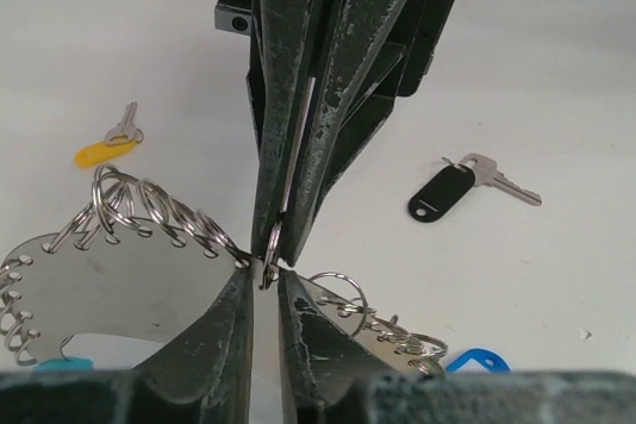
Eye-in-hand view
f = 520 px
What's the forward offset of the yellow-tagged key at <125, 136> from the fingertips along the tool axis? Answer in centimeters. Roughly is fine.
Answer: 22 cm.
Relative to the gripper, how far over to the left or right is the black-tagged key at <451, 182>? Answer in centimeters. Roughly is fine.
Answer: 11 cm to the right.
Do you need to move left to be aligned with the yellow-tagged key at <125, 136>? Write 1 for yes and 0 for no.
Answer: 1
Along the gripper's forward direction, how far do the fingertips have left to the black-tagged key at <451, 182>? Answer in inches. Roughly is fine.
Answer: Approx. 5 in.
